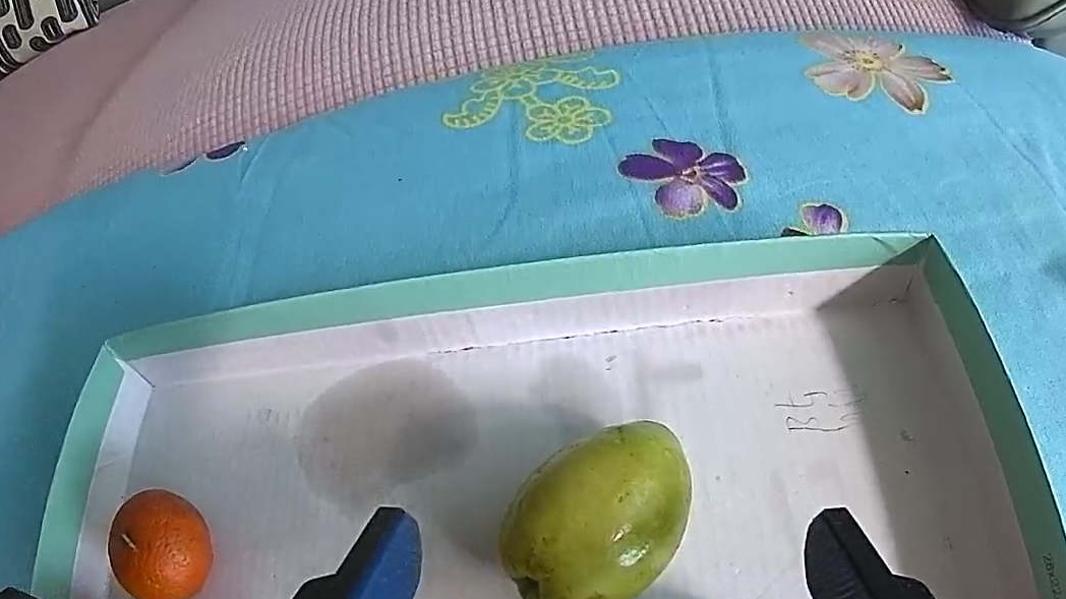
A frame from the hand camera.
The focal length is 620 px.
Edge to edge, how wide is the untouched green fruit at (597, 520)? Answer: Probably around 5 cm.
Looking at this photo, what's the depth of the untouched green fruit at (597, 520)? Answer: The camera is 13 cm from the untouched green fruit at (597, 520).
